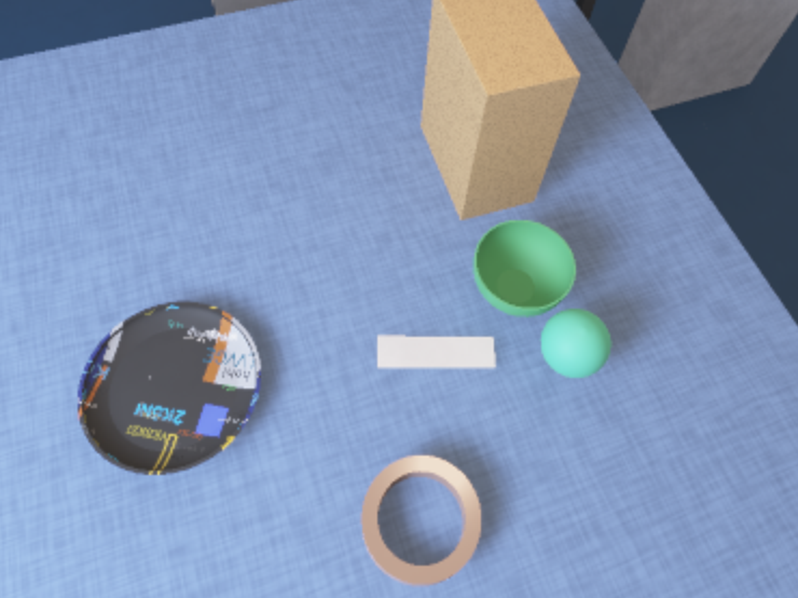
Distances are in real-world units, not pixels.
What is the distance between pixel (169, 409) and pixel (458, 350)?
28.2 cm
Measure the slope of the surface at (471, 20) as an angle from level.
0 degrees
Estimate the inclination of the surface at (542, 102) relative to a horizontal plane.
90 degrees
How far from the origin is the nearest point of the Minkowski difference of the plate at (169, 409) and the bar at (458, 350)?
11.2 cm
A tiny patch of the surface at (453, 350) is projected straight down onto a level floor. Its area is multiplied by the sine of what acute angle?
90 degrees
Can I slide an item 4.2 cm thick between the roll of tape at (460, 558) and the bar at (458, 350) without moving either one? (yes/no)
yes
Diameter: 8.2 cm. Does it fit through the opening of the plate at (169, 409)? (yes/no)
yes
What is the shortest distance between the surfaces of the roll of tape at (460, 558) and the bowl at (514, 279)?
15.5 cm
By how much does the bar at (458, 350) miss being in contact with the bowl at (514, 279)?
2.8 cm
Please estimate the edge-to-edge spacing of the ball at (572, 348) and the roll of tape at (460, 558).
13.4 cm
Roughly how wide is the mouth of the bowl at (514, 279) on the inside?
9.8 cm
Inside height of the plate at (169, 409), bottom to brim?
1.3 cm
